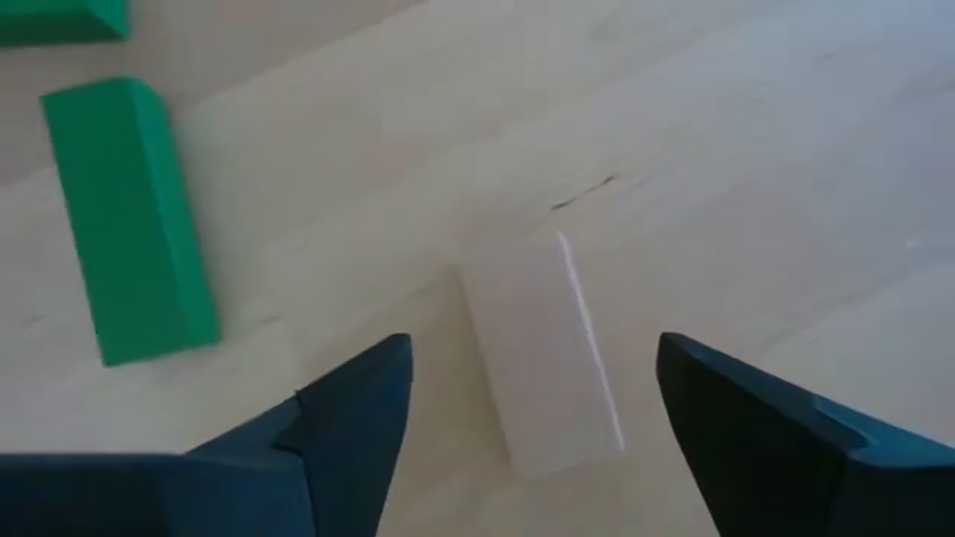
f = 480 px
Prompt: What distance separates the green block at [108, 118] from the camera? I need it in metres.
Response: 0.128 metres

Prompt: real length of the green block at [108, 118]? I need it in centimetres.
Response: 7.5 centimetres

